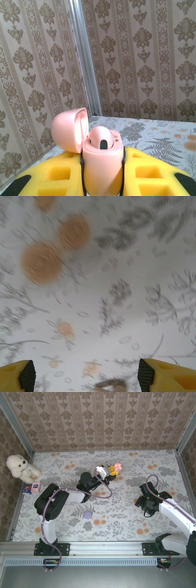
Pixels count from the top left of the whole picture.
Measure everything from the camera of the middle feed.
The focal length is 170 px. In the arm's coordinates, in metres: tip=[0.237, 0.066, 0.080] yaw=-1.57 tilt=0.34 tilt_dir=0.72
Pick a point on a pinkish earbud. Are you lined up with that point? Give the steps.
Pinkish earbud: at (112, 390)
Where the gripper would land: (103, 326)
Error right in the picture ≈ 0.009 m
Error up in the picture ≈ -0.068 m
Picture right, in the arm's axes = (cos(yaw), sin(yaw)) = (cos(-1.57), sin(-1.57)) = (0.001, -1.000)
Picture up, in the arm's axes = (-sin(yaw), cos(yaw)) = (1.000, 0.001)
Move = error right · picture right + error up · picture up = 0.009 · (0.001, -1.000) + (-0.068) · (1.000, 0.001) = (-0.068, -0.009) m
New position = tip + move = (0.237, 0.066) + (-0.068, -0.009) = (0.169, 0.057) m
Distance to move = √((-0.068)² + (-0.009)²) = 0.069 m
Lined up (within 0.02 m)? 0.069 ≥ 0.02, so no
